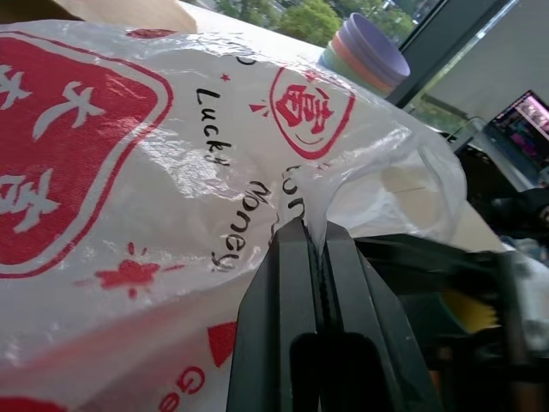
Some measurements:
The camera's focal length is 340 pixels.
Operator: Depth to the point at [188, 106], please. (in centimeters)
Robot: 13.9 cm.
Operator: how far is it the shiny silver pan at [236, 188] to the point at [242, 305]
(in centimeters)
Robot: Not in the image.
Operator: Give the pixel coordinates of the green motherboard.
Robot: No green motherboard in view.
